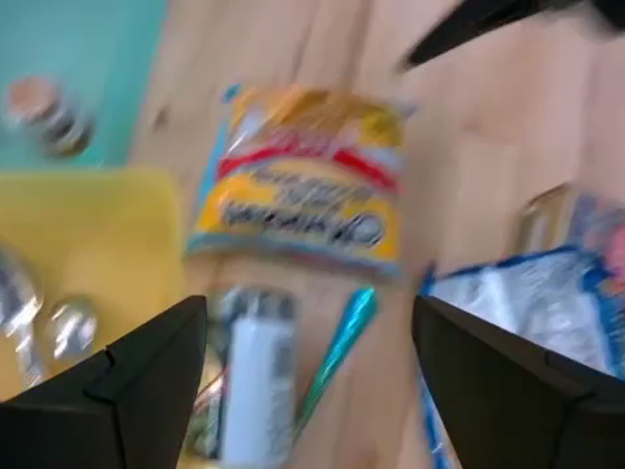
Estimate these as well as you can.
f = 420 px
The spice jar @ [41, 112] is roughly 3.0 centimeters across.
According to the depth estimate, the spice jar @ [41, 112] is 23.7 centimeters from the camera.
